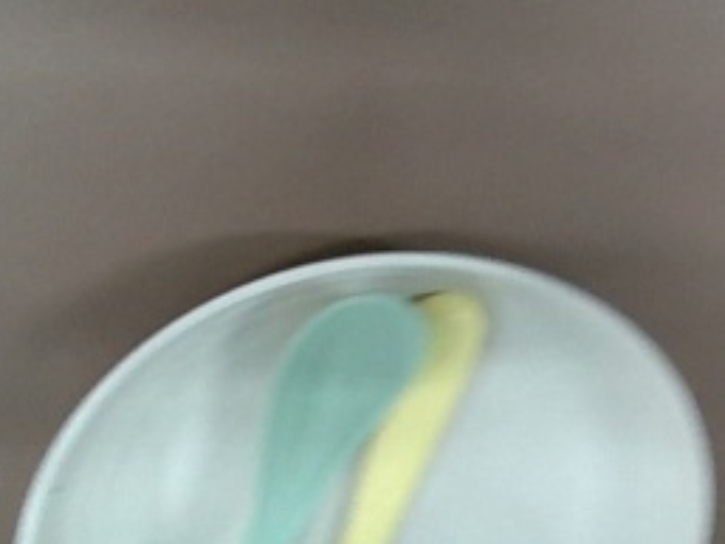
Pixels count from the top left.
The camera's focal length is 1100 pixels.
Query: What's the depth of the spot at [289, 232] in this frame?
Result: approximately 12.0 inches
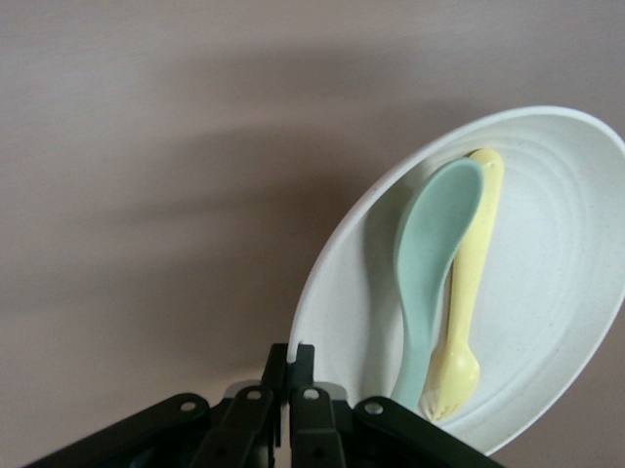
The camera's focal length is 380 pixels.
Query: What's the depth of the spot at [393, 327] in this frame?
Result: approximately 8.5 inches
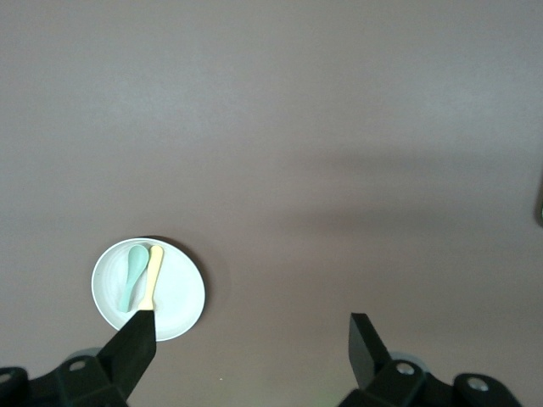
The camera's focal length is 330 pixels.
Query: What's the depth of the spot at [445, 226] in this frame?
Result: approximately 22.1 inches
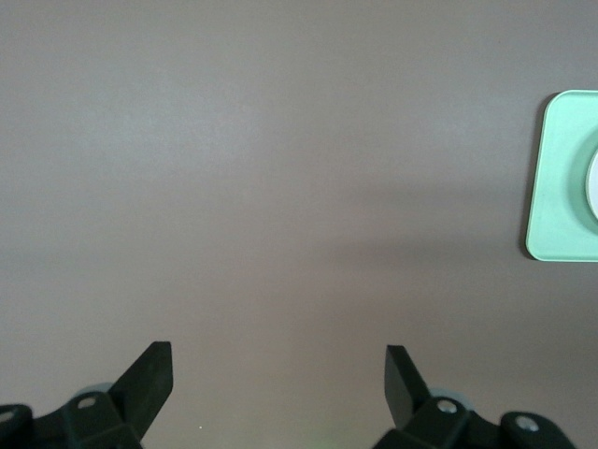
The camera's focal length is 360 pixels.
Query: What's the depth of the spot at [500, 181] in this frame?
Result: approximately 22.5 inches
